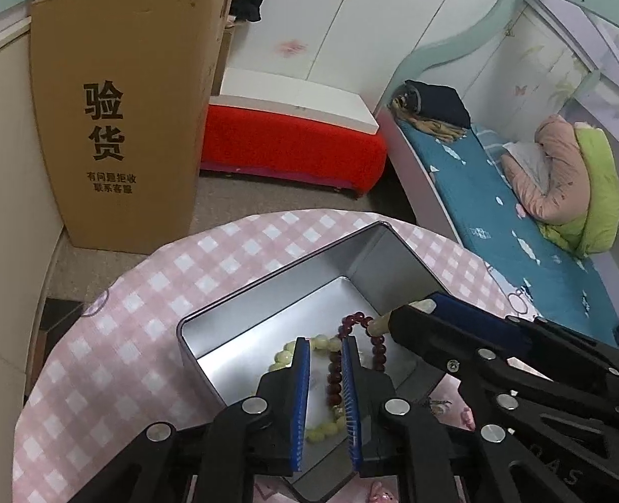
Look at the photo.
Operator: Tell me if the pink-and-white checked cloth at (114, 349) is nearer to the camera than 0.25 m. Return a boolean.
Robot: true
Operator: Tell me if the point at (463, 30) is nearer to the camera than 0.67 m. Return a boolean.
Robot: false
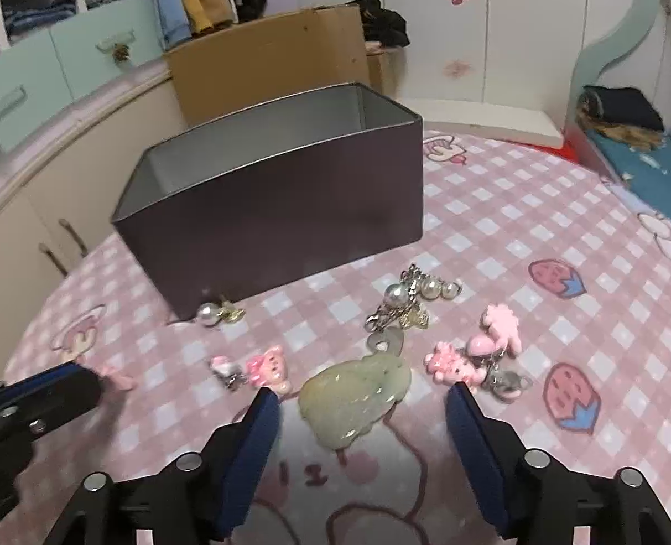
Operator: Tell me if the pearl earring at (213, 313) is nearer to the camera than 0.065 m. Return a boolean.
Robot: false
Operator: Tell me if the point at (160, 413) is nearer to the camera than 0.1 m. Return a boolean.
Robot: false
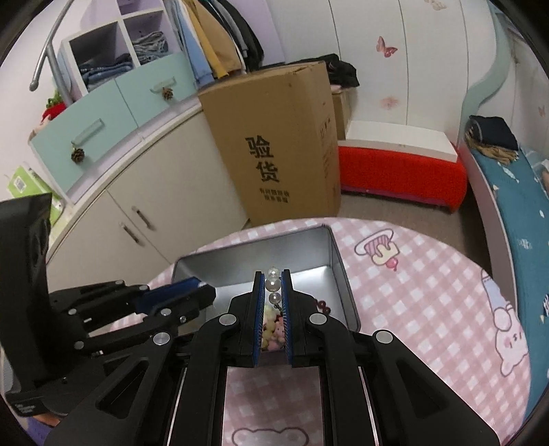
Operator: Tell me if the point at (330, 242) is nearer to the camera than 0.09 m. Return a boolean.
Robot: false
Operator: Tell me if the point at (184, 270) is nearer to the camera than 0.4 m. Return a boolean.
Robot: true
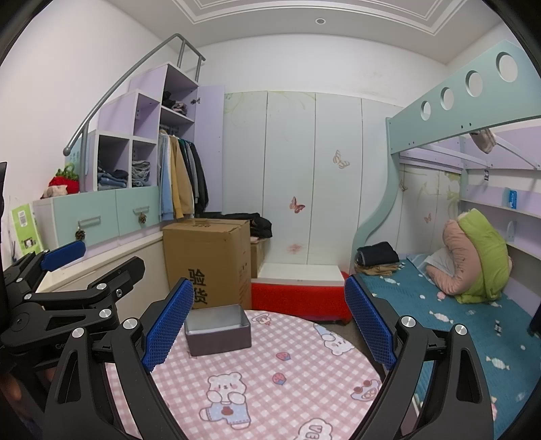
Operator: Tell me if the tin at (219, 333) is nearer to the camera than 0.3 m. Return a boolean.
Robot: false
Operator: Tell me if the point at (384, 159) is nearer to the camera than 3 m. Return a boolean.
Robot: true
